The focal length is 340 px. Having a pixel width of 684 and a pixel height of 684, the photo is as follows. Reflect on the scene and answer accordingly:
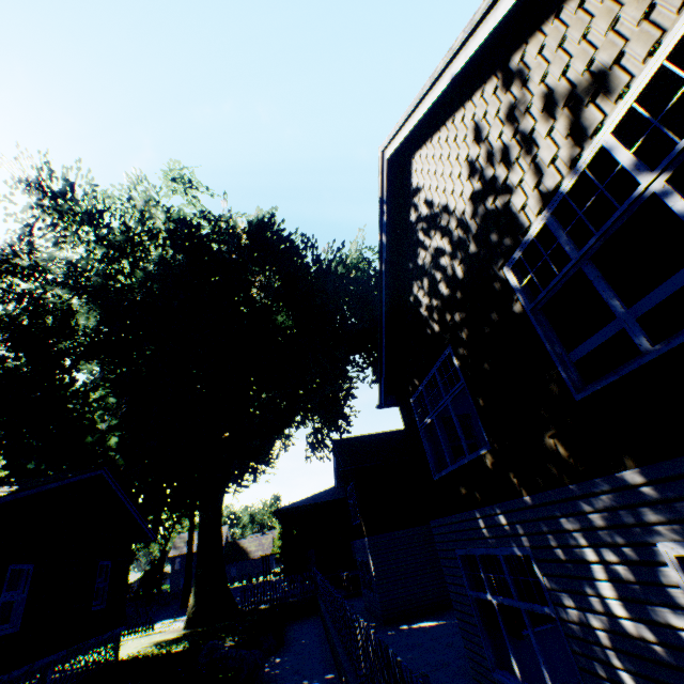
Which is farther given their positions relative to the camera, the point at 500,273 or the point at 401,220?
the point at 401,220

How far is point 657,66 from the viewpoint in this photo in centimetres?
285

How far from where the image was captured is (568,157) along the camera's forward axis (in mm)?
3770

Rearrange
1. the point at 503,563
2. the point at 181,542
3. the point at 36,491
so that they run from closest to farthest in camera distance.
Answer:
the point at 503,563
the point at 36,491
the point at 181,542

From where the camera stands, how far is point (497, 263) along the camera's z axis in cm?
512

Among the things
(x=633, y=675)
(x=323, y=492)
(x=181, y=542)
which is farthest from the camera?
(x=181, y=542)

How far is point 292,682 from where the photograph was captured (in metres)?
10.8

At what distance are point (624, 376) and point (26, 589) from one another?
15.3 meters

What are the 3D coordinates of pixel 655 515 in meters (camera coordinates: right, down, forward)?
(2.96, 1.64, 3.23)

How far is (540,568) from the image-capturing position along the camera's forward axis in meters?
4.86

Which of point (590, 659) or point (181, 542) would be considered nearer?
point (590, 659)

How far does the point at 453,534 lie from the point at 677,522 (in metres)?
5.17

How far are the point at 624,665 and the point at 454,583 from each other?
14.5 feet

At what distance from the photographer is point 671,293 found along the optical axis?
7.41 m

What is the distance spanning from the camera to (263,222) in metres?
25.8

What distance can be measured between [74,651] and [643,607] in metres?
17.0

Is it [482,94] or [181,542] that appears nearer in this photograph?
[482,94]

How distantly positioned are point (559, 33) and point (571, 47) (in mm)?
287

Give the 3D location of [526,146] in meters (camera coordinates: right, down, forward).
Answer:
(2.34, -2.48, 4.34)

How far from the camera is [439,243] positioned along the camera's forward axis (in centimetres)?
680

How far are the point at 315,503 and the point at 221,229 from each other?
99.1 ft

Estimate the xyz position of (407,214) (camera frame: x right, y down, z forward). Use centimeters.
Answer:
(158, -306, 820)

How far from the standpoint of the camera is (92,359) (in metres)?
19.2
